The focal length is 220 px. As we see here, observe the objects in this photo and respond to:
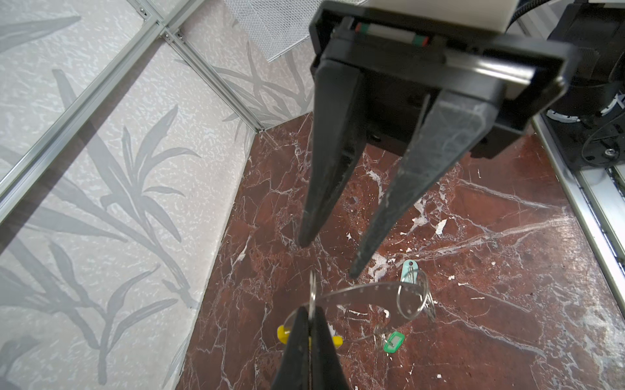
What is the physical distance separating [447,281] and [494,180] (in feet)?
0.559

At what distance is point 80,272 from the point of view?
0.419m

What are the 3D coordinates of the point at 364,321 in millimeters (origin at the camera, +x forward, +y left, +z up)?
(350, -84, -191)

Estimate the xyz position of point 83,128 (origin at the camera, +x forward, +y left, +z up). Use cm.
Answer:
(45.2, 47.1, 12.7)

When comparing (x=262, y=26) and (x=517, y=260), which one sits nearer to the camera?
(x=517, y=260)

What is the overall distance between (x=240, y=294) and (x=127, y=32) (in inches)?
26.02

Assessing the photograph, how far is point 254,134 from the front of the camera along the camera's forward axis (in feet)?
2.766

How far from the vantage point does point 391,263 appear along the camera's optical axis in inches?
14.49

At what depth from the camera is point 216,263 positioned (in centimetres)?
60.0

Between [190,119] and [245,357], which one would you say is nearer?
[245,357]

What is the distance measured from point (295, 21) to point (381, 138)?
0.523 metres

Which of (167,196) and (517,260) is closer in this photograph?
(517,260)

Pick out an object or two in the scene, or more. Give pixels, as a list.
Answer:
- small ring (312,290)
- keyring (365,291)

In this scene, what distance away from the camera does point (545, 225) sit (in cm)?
29.1

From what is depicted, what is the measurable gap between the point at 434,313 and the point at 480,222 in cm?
14.5

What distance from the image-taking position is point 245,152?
79.5 cm

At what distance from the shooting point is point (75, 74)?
45.1cm

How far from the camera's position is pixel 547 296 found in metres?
0.261
